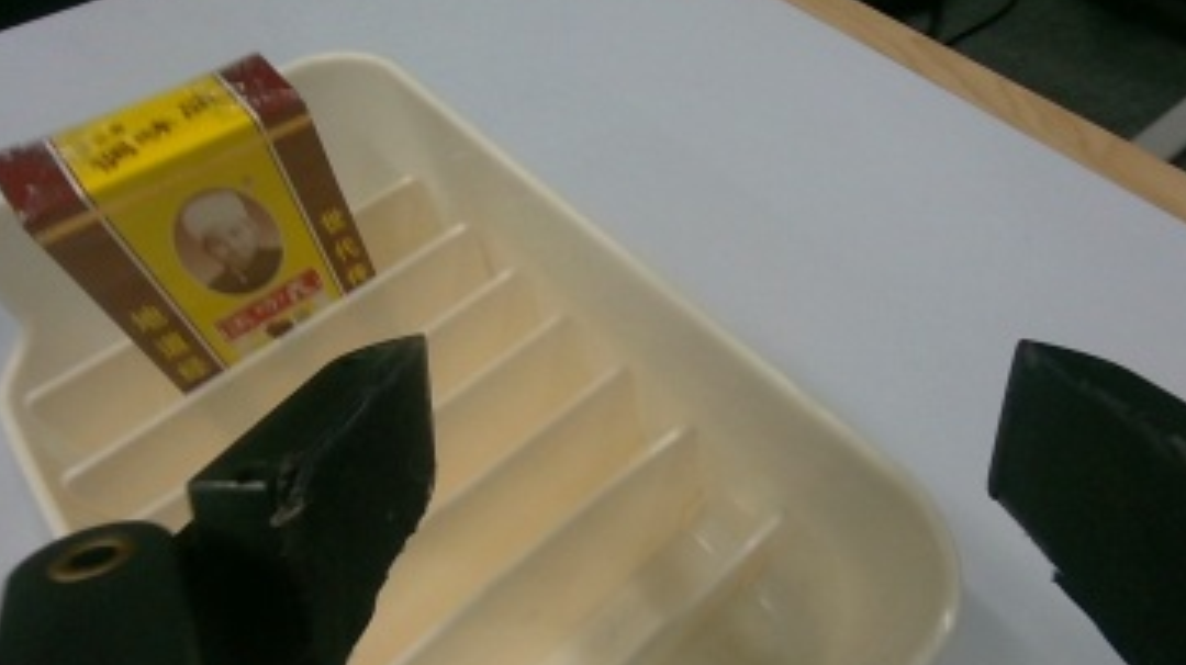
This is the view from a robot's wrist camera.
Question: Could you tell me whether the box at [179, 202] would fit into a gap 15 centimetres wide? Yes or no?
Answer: Yes

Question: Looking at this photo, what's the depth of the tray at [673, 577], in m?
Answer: Somewhere near 0.220 metres.

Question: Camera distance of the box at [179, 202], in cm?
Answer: Close to 15.3 centimetres.

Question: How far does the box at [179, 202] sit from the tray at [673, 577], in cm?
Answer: About 16.4 centimetres apart.

